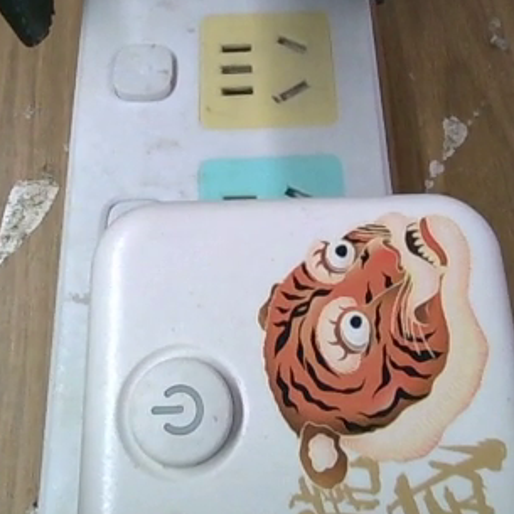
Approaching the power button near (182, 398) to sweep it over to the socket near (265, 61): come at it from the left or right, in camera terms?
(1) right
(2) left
2
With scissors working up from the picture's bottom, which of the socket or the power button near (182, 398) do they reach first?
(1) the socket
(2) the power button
2
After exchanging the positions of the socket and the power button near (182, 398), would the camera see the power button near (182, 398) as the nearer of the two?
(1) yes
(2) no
2
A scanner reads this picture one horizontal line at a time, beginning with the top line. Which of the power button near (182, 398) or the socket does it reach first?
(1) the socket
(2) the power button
1
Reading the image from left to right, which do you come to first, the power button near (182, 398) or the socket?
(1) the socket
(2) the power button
2
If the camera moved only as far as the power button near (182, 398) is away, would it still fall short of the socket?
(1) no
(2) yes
2
